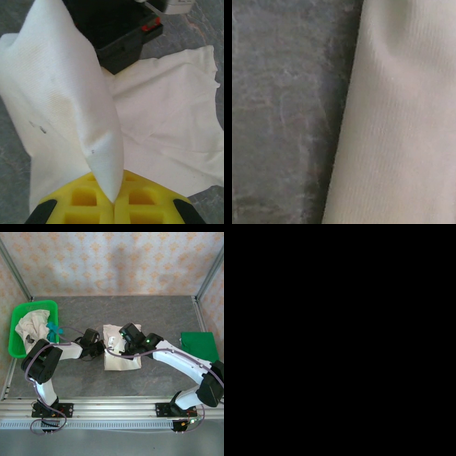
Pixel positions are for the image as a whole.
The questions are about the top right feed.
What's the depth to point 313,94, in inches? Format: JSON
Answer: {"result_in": 3.3}
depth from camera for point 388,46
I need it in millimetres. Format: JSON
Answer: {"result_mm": 85}
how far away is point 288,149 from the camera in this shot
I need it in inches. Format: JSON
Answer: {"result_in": 3.2}
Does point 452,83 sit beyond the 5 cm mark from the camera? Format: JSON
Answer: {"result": true}
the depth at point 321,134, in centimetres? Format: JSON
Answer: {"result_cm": 8.5}
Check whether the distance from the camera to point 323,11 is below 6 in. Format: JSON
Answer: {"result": true}
